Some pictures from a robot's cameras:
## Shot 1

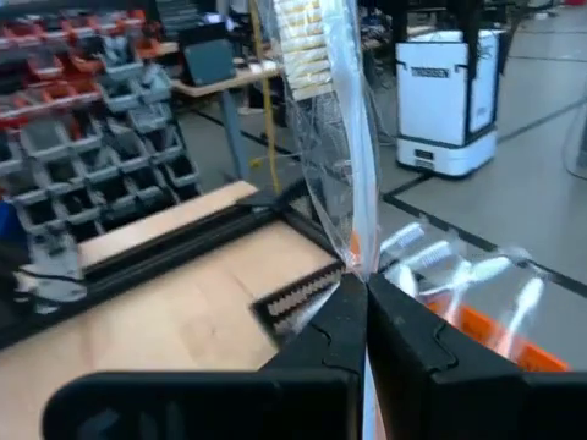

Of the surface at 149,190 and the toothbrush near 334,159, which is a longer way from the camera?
the surface at 149,190

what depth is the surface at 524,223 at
approx. 190 centimeters

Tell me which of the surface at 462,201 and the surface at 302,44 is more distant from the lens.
the surface at 462,201

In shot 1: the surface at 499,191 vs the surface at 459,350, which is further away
the surface at 499,191

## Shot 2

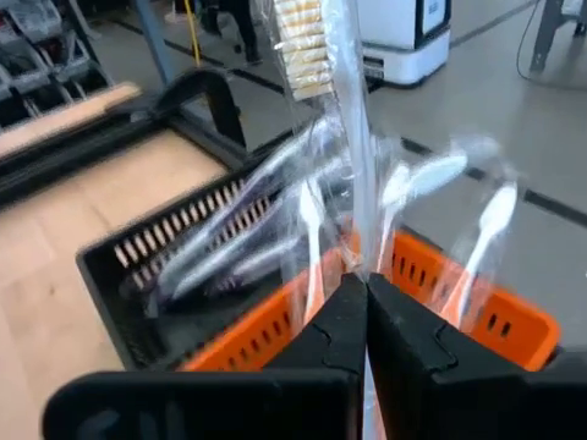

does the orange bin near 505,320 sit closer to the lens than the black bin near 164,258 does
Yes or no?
yes

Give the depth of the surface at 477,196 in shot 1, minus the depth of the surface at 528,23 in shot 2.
-51 centimeters

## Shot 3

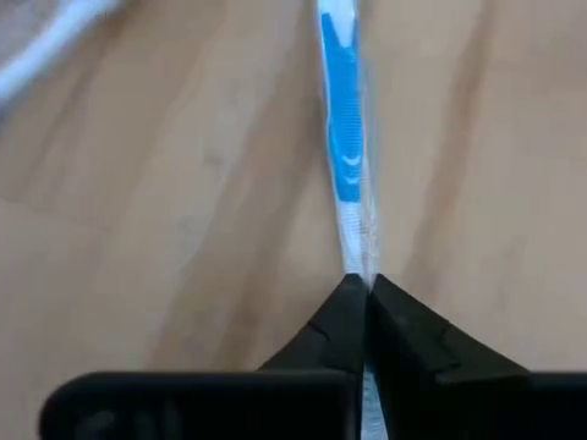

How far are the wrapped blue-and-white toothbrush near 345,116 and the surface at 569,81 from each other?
approx. 10 centimeters

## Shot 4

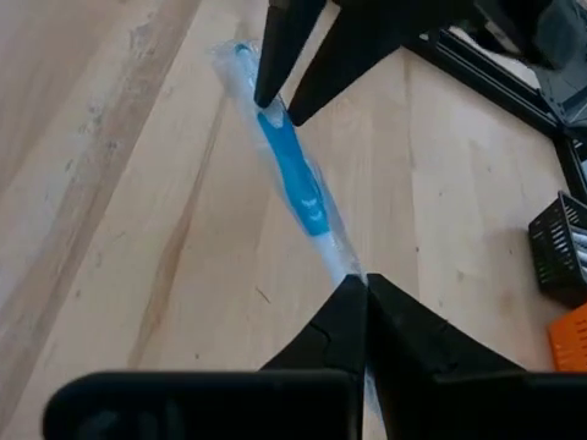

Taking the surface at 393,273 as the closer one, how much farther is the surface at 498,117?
approx. 23 centimeters

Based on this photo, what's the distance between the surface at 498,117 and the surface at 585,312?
approx. 31 centimeters

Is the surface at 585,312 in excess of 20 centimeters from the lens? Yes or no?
yes

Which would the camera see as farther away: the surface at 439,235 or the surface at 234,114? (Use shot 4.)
the surface at 439,235

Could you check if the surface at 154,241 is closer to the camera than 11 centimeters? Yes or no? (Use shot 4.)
no

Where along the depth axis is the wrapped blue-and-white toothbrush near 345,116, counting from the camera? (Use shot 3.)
approx. 12 centimeters

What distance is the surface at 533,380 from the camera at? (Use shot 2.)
approx. 3 centimeters

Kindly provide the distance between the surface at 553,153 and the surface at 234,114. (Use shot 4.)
approx. 51 centimeters

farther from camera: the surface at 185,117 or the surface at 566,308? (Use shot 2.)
the surface at 566,308

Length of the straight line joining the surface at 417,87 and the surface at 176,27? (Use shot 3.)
approx. 8 centimeters

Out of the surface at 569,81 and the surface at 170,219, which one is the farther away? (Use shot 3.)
the surface at 569,81

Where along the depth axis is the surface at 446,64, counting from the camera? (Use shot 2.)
approx. 242 centimeters

